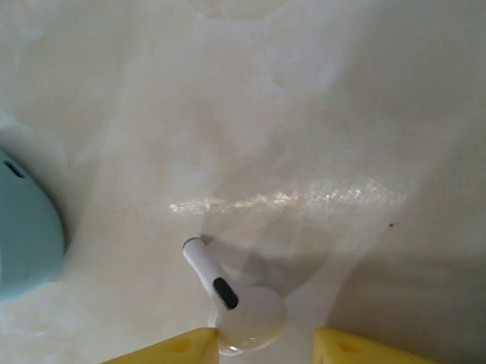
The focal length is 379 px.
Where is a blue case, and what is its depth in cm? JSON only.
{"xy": [0, 223], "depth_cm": 10.1}
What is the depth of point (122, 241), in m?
0.114
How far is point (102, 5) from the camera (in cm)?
10.4
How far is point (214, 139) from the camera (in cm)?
9.7
